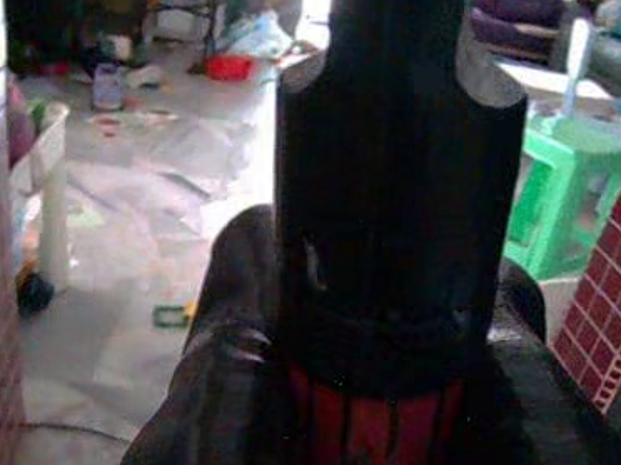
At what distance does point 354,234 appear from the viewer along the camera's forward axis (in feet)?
0.204

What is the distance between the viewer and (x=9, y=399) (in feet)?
3.145

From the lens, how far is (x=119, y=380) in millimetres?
1221

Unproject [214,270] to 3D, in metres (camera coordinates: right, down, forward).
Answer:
(-0.013, 0.005, 0.094)

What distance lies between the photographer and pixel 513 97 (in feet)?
0.204

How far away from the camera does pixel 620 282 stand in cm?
99.0

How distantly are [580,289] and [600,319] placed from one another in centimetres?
7.0

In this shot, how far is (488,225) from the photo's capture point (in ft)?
0.210

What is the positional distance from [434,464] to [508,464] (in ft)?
0.038

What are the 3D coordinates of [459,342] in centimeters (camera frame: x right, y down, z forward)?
(1.5, 1.1, 6.7)

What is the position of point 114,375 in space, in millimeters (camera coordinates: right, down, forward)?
(-358, 263, 1227)

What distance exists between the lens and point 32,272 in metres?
1.355

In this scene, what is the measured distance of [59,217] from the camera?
1357 millimetres

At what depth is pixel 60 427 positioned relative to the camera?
43.19 inches

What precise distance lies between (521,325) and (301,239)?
33mm
